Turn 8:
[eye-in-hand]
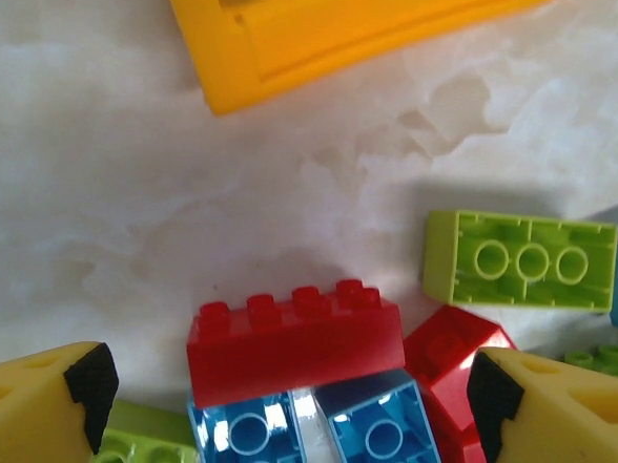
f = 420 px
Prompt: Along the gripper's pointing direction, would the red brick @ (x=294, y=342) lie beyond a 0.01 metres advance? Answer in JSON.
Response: {"estimate": true}

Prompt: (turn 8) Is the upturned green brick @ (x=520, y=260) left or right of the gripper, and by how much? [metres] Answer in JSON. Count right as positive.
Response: {"right_m": 0.08}

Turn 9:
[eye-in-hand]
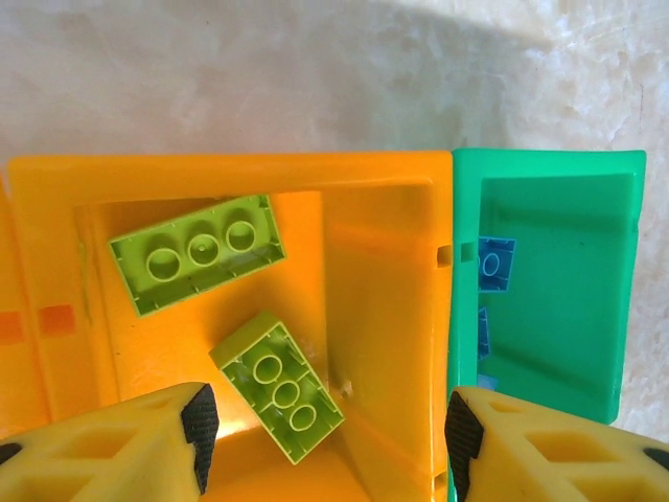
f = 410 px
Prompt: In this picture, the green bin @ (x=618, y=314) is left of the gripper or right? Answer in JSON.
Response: {"estimate": "right"}

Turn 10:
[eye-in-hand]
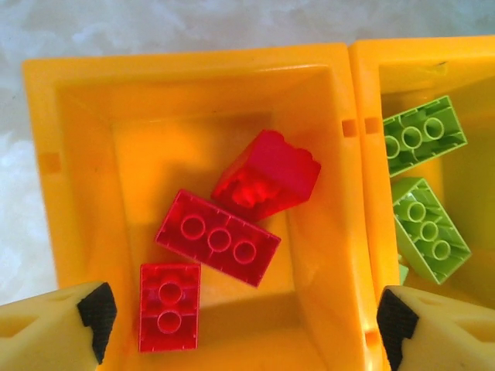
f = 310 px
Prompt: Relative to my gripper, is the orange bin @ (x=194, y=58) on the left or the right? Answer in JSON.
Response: {"estimate": "left"}

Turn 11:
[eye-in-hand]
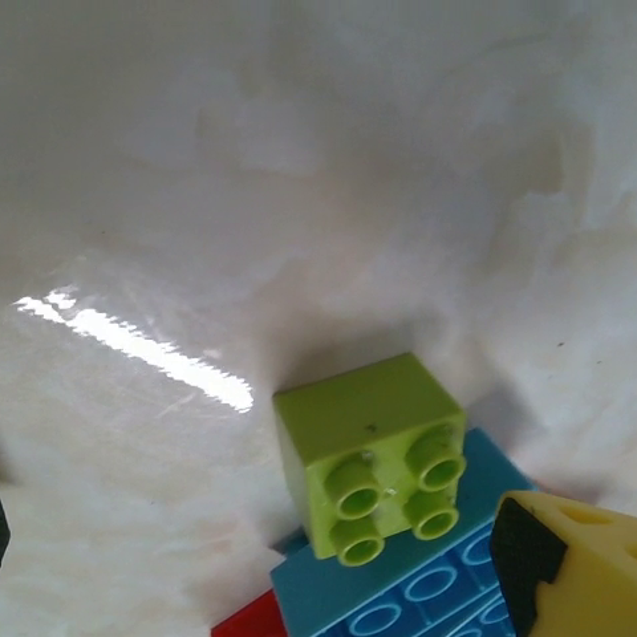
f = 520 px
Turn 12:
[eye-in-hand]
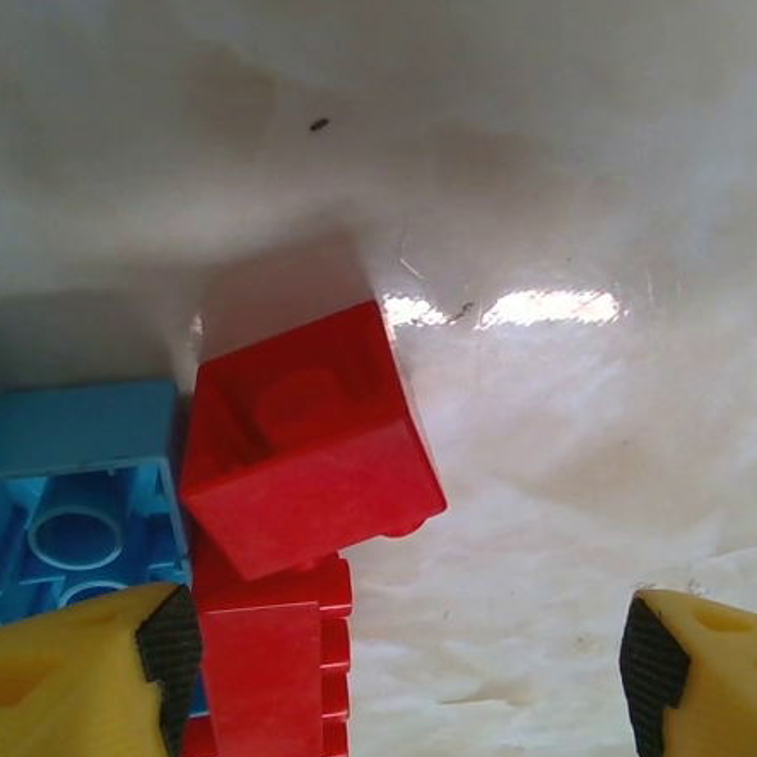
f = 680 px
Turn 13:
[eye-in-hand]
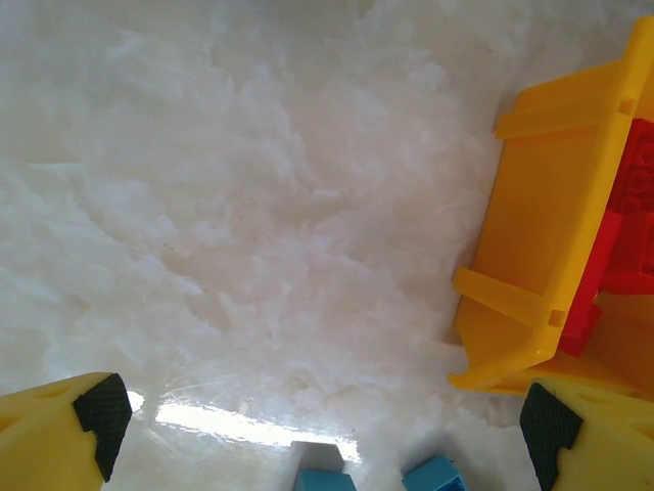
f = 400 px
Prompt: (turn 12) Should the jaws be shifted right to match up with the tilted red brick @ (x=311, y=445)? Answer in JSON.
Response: {"estimate": false}

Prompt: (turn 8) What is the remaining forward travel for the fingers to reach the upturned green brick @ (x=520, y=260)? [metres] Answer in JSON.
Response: {"estimate_m": 0.06}

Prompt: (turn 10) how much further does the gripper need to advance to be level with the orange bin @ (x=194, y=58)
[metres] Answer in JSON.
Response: {"estimate_m": 0.05}

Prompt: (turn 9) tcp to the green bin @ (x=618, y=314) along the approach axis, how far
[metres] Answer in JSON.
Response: {"estimate_m": 0.10}

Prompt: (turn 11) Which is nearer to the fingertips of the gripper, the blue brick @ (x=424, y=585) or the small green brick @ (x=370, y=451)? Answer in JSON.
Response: {"estimate": "small green brick"}

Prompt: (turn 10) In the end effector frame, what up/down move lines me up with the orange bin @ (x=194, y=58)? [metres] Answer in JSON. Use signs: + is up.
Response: {"up_m": 0.07}

